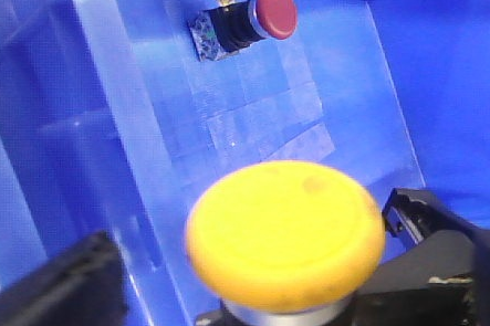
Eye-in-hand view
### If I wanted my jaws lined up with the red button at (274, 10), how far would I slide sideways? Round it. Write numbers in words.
One centimetre to the left

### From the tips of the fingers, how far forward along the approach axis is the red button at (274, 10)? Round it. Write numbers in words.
Twenty-seven centimetres

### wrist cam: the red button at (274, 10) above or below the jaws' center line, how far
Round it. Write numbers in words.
Three centimetres up

